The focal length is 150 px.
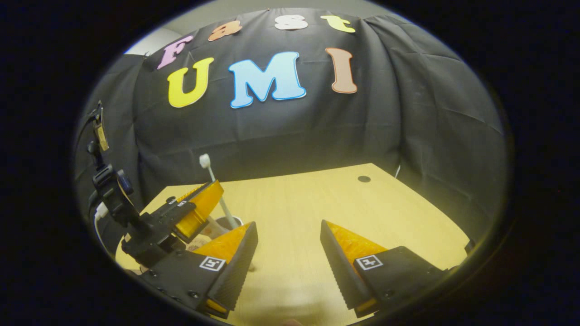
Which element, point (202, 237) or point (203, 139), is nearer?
point (202, 237)

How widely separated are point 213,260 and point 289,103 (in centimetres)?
64.5

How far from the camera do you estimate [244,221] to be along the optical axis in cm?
36.1

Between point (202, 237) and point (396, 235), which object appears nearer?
point (396, 235)

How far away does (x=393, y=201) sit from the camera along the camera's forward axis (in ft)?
1.17

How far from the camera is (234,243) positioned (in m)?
0.10

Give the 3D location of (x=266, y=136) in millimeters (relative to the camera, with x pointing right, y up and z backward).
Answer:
(-111, 154, -638)

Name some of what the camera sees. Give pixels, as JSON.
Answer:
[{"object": "cup", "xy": [227, 222]}]

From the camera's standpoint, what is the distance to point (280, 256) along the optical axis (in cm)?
24.6

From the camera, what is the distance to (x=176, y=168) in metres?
0.67

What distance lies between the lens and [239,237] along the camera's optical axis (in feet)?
0.35

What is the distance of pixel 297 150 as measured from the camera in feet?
2.19

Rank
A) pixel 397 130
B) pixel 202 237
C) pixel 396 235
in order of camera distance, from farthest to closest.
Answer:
1. pixel 397 130
2. pixel 202 237
3. pixel 396 235

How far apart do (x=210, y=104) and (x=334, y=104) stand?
582 mm

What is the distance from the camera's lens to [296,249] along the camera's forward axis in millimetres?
262

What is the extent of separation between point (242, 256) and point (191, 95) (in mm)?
811

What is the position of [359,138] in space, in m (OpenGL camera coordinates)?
(0.337, 0.161, -0.651)

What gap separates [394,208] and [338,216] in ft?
0.57
